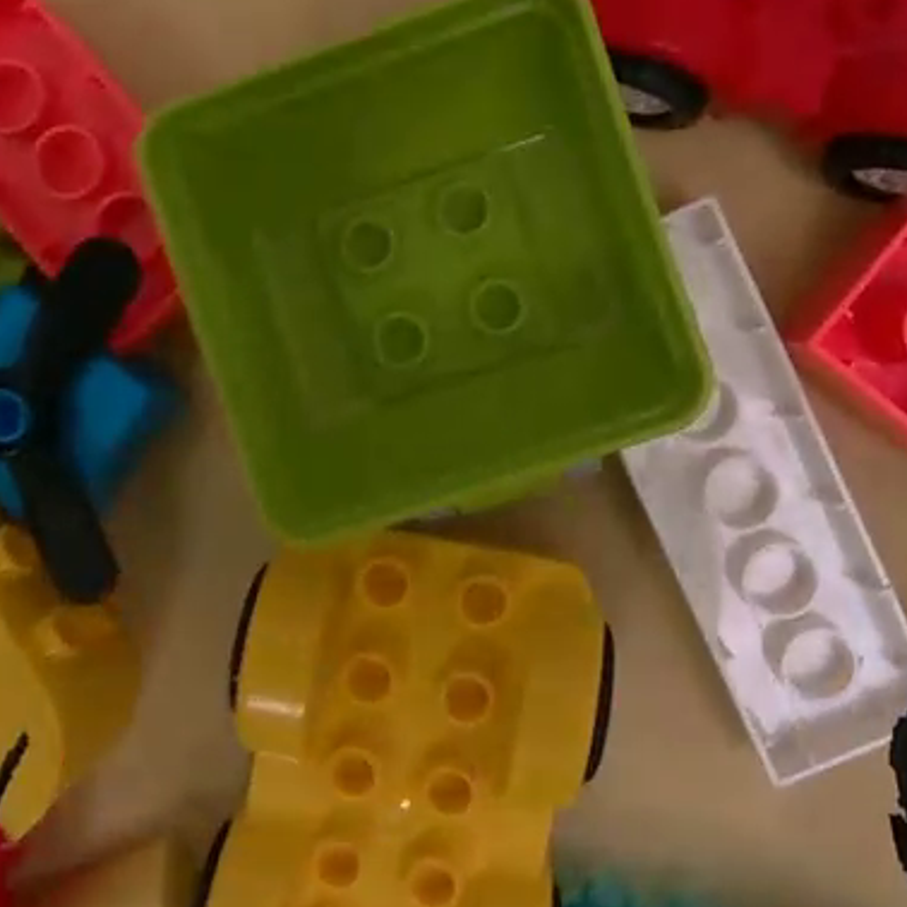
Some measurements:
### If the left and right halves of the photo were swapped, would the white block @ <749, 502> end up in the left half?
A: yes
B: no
A

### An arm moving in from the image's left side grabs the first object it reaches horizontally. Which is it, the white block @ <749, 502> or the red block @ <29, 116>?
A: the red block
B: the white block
A

